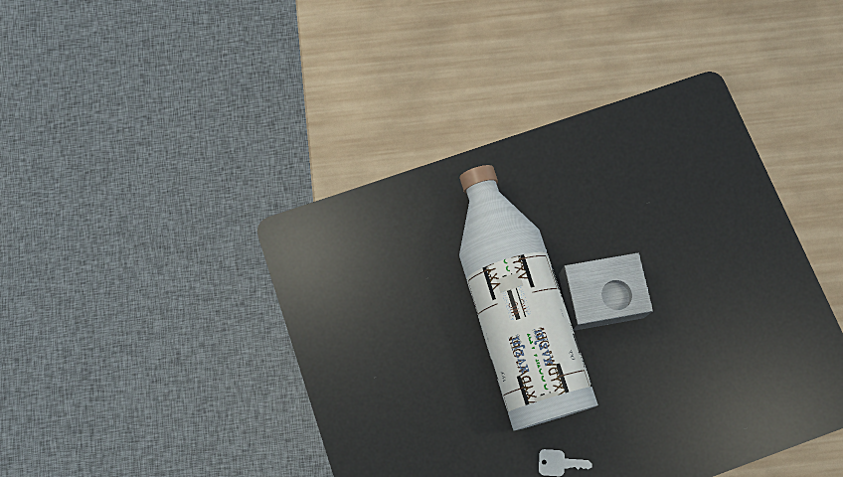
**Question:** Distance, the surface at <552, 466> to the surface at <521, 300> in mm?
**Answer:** 144 millimetres

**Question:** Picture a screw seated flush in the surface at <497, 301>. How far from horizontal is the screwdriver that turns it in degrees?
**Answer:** 55 degrees

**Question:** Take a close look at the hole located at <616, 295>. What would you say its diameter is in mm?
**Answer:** 25 millimetres

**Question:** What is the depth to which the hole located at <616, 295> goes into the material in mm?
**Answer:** 10 millimetres

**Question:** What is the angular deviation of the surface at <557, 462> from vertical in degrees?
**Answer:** 90 degrees

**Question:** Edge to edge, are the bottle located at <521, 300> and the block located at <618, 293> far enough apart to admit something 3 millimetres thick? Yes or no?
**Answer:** yes

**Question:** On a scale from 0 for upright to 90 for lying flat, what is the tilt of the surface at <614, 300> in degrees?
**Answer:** 90 degrees

